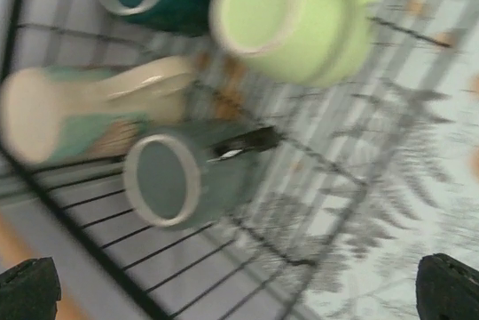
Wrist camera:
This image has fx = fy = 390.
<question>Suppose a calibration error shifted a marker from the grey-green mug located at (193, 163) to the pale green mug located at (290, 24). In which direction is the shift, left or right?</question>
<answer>right</answer>
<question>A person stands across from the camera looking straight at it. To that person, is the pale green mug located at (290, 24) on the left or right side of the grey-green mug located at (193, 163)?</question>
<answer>left</answer>
